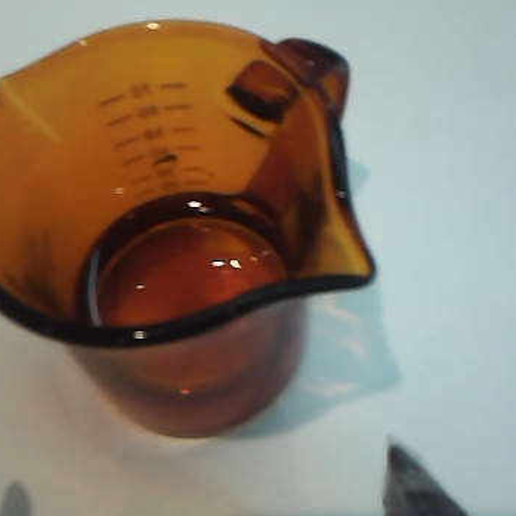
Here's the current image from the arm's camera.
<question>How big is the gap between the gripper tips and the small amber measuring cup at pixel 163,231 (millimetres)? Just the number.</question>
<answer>62</answer>
